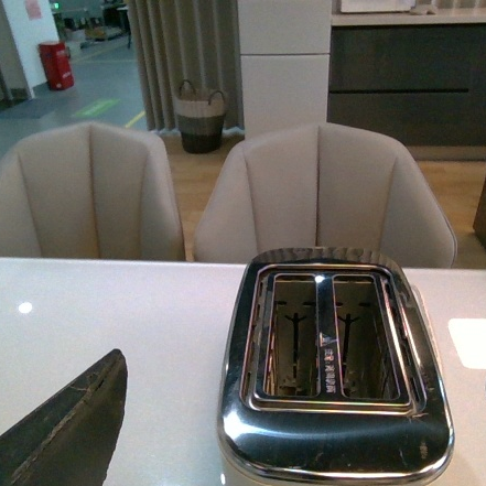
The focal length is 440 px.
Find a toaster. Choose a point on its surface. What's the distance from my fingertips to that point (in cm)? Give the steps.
Where the fingertips would meet: pixel (304, 367), depth: about 10.0 cm
Toaster: pixel (334, 427), depth: about 26.8 cm
Forward = object depth - fingertip depth = 26.8 - 10.0 = 16.8 cm
Right of the fingertips: about 3.2 cm
Down from the fingertips: about 7.4 cm
Straight-line distance = sqrt(forward^2 + right^2 + down^2) = sqrt(16.8^2 + 3.2^2 + 7.4^2) = 18.6 cm
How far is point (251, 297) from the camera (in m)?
0.388
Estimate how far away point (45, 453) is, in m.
0.069
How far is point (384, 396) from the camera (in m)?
0.352
